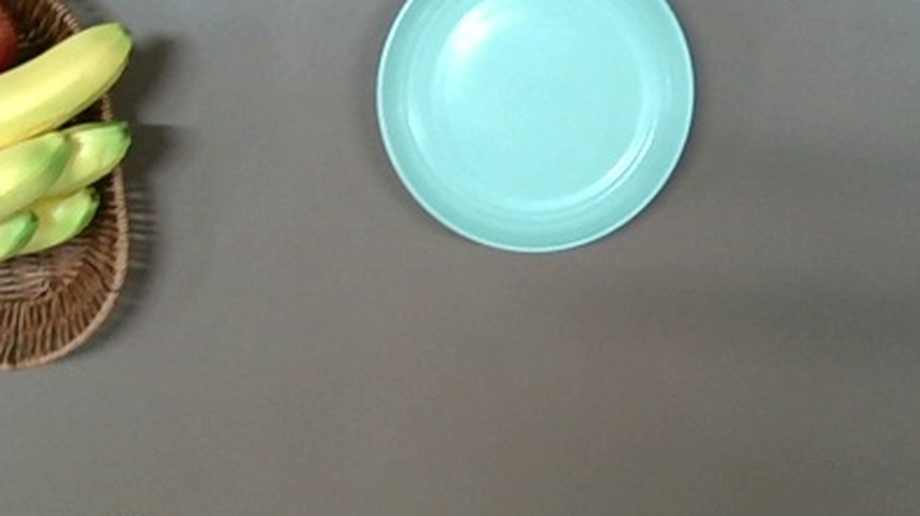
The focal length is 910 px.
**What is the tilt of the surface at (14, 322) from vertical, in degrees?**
61°

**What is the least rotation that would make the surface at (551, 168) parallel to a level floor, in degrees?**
6°

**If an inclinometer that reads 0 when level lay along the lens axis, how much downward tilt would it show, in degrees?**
75°

